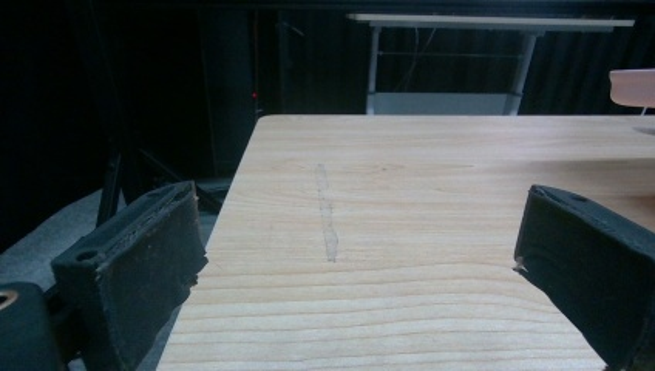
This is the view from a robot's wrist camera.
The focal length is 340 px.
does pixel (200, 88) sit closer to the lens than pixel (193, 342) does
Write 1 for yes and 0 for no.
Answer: 0
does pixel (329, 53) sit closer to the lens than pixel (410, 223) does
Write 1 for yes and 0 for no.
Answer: 0
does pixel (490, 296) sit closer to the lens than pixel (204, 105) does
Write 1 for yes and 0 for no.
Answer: 1
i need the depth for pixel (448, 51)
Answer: approximately 117 centimetres
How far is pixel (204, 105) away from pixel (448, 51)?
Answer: approximately 87 centimetres
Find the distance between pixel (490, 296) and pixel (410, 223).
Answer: approximately 8 centimetres
